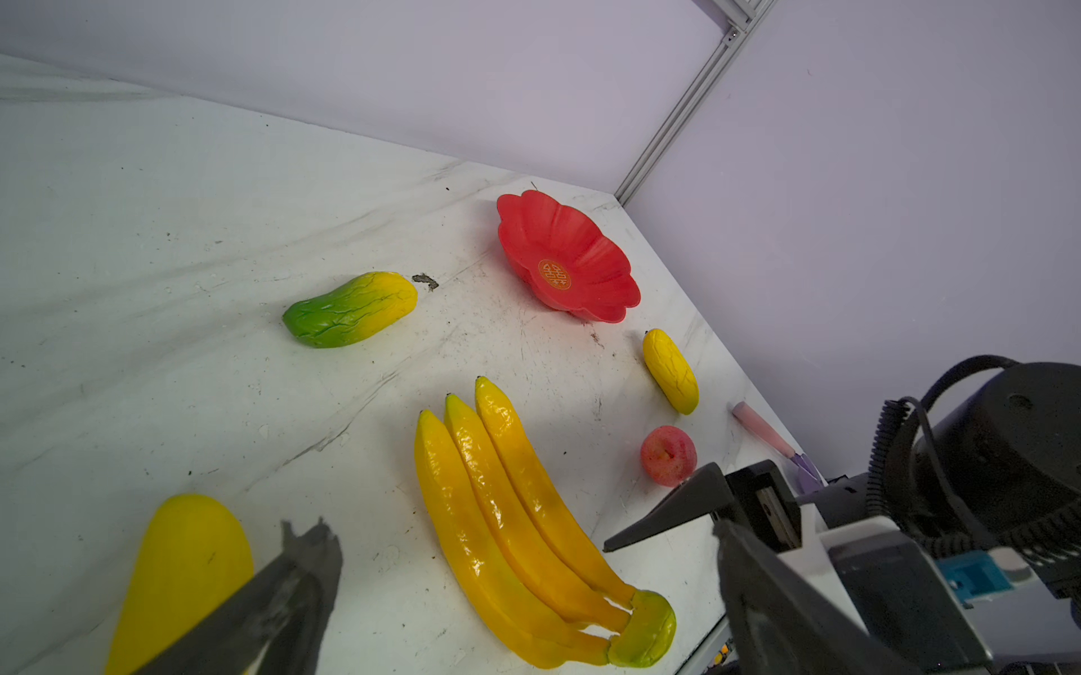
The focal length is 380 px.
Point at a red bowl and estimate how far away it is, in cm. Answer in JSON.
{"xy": [564, 259], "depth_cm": 64.2}
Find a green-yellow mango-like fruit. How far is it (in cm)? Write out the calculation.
Position in the image: (335, 319)
Edge pixels: (295, 336), (412, 286)
Size in pixels = sqrt((412 - 295)^2 + (336 - 286)^2) = 127 px
True size: about 11.3 cm
Depth = focal length * true size / size in pixels = 380 * 11.3 / 127 = 33.8 cm
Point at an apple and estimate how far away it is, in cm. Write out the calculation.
Position in the image: (670, 455)
Edge pixels: (649, 475), (688, 435)
Size in pixels = sqrt((688 - 649)^2 + (475 - 435)^2) = 56 px
True size: about 6.1 cm
Depth = focal length * true size / size in pixels = 380 * 6.1 / 56 = 41.4 cm
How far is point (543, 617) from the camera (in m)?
0.269
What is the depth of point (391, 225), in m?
0.485
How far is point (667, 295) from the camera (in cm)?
76.1
